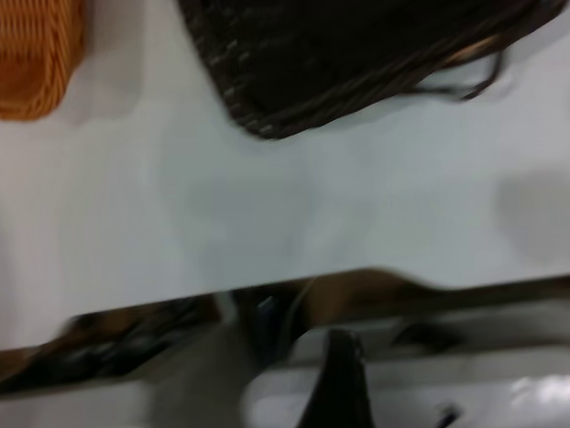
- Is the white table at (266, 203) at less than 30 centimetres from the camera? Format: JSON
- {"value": false}
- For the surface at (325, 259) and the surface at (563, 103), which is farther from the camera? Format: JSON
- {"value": "surface at (325, 259)"}
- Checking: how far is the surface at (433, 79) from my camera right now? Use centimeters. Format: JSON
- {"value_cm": 36.6}
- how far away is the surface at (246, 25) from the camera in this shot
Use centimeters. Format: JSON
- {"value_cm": 32.5}
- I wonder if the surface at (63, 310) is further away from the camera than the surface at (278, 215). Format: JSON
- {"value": true}
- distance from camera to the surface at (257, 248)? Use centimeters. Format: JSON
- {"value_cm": 44.4}
